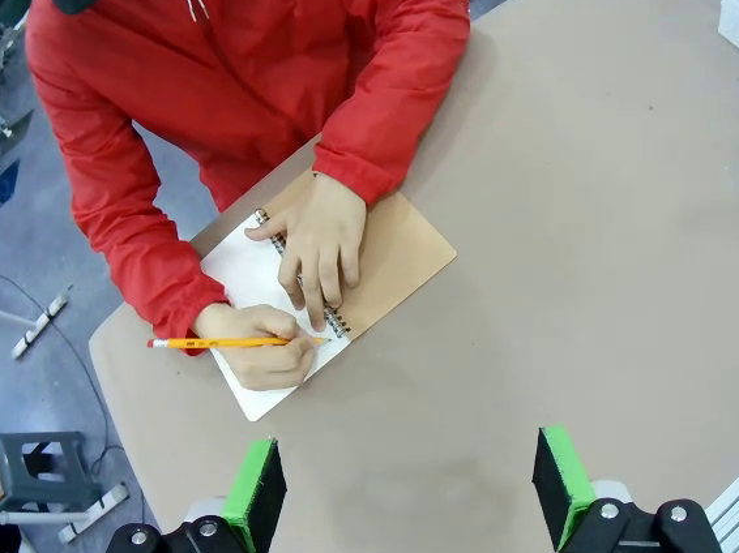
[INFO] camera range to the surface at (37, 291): 77.2 inches.
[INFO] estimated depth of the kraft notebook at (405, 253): 19.1 inches.
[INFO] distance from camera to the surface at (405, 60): 18.8 inches.
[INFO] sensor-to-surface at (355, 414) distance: 17.7 inches.
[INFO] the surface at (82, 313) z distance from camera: 70.4 inches.
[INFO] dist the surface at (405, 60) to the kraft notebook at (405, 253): 8.3 inches.
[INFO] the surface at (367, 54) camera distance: 24.3 inches.
